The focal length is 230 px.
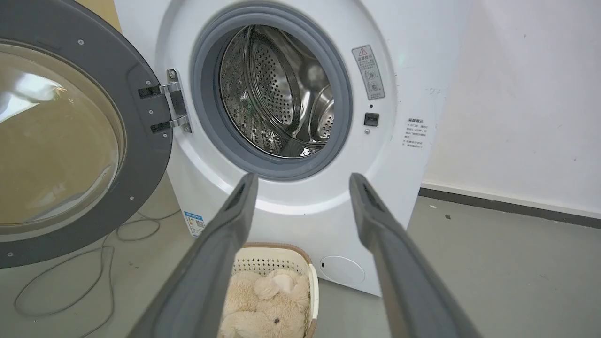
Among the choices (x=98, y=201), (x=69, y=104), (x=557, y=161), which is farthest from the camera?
(x=557, y=161)

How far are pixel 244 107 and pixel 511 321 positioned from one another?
3.203 feet

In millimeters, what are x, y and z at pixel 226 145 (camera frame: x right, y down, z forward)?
(-169, -51, 529)

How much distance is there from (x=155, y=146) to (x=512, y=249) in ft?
3.536

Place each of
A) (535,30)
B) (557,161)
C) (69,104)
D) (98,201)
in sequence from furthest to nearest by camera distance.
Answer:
(557,161) > (535,30) > (98,201) > (69,104)

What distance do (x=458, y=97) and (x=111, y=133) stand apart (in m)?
0.927

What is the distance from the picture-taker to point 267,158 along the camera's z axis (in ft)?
1.861

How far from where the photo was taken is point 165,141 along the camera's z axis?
1.619 ft

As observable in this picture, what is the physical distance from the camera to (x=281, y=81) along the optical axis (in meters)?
0.797

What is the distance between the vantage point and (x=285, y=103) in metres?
0.829

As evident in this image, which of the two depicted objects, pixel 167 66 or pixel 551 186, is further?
pixel 551 186

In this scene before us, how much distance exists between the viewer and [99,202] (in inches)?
17.20

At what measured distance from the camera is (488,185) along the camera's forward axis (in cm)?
83.3

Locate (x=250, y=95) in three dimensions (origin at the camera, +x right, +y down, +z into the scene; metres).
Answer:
(-0.182, -0.271, 0.850)

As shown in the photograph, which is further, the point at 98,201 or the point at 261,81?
the point at 261,81

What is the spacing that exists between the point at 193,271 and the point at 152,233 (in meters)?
0.923

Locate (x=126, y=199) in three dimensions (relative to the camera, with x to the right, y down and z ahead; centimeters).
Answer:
(-36.5, 6.7, 47.4)

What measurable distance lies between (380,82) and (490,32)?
55.6 centimetres

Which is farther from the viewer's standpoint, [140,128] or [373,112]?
[140,128]

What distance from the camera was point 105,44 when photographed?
0.365 meters

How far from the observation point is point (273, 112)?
86.4 cm

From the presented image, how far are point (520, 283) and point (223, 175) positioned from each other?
87.7 cm

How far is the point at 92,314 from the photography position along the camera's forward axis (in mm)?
564
